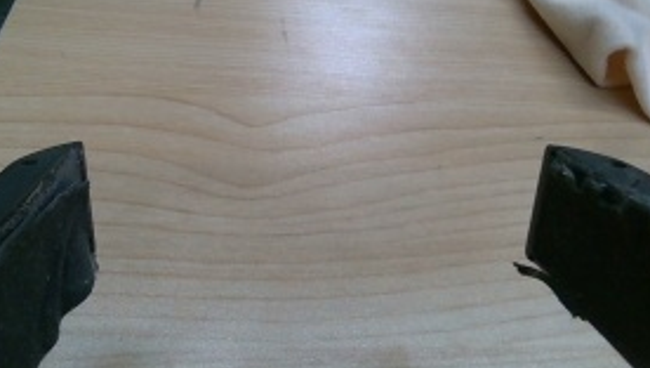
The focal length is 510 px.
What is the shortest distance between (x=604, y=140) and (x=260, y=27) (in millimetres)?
127

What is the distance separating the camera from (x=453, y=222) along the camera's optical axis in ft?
0.488

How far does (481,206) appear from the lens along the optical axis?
155 millimetres

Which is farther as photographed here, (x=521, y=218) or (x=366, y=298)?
(x=521, y=218)

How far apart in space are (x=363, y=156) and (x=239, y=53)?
6.1 cm

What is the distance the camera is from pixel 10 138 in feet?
0.445

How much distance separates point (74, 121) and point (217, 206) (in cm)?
5.3

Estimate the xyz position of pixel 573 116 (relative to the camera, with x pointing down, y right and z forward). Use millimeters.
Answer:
(-24, 87, 191)

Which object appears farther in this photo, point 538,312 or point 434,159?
point 434,159

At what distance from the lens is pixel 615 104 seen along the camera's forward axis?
0.660 ft

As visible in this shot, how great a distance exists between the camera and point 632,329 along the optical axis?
0.082 metres

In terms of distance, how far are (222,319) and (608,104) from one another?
0.164 m

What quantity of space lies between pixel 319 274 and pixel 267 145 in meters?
0.045

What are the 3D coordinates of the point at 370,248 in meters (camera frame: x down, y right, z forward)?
(0.017, 0.012, 0.138)

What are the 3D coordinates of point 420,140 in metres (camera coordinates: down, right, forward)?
(-0.014, 0.030, 0.168)

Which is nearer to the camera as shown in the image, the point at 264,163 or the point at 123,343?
the point at 123,343

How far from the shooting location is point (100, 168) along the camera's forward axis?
0.135 meters

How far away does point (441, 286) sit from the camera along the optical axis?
13.5 cm

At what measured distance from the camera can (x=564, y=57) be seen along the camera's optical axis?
21.6 cm

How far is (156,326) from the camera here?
0.112 m

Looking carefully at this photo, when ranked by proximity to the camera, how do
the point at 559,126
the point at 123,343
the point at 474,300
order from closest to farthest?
the point at 123,343 → the point at 474,300 → the point at 559,126

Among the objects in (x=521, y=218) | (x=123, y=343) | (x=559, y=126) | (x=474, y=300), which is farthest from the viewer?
(x=559, y=126)

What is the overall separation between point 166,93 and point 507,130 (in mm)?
114
